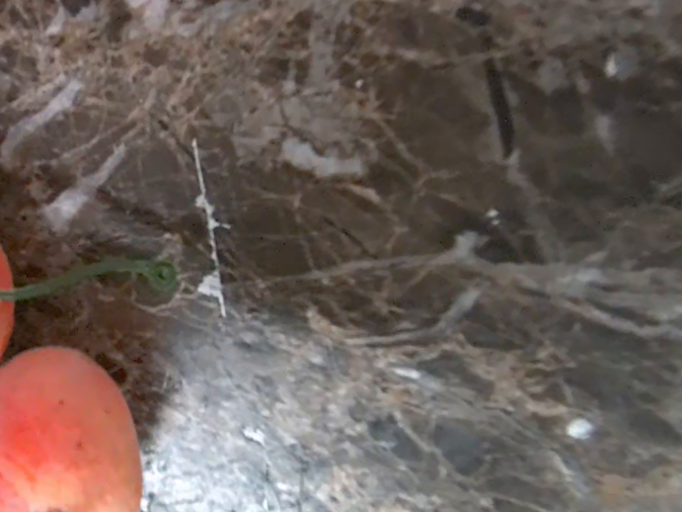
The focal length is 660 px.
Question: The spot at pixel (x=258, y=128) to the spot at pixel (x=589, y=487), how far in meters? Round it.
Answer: ~0.09 metres

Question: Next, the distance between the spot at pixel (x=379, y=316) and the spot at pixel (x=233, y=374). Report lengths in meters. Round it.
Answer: ~0.03 metres

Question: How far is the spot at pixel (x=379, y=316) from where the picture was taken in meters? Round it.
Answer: ~0.14 metres

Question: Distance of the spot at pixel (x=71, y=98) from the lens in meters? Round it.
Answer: ~0.13 metres

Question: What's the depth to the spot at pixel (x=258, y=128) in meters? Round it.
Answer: ~0.13 metres

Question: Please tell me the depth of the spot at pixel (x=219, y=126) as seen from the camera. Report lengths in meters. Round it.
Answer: ~0.13 metres

